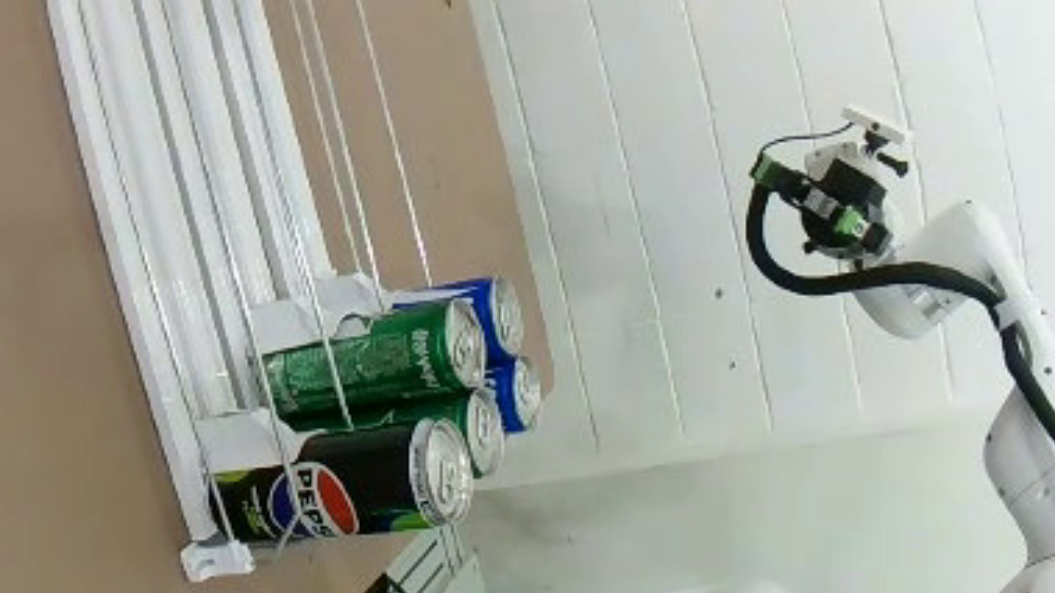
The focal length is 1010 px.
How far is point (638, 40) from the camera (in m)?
1.911
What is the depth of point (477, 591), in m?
1.183
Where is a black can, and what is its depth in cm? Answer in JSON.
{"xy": [396, 477], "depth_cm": 48.5}
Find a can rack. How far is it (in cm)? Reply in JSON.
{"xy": [199, 176], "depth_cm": 57.0}
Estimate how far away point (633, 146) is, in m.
1.983
